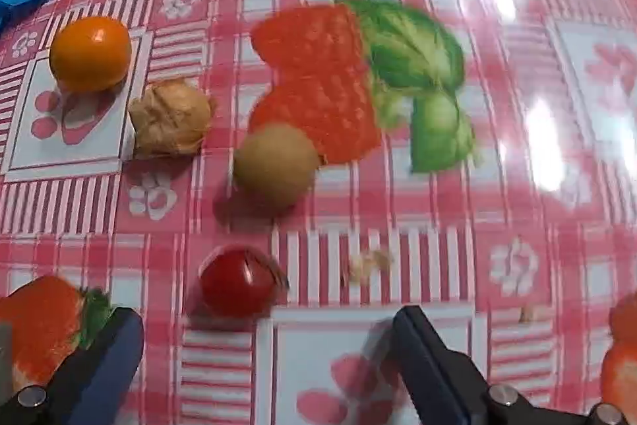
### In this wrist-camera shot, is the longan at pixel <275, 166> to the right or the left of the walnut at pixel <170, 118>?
right

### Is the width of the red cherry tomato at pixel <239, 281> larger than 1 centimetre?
yes

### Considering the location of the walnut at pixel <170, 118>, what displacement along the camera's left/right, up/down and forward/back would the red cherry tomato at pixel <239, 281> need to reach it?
2.3 centimetres to the left; 5.0 centimetres up; 1.3 centimetres forward

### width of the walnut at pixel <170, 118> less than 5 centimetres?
yes

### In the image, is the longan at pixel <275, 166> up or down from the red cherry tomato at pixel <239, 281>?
up

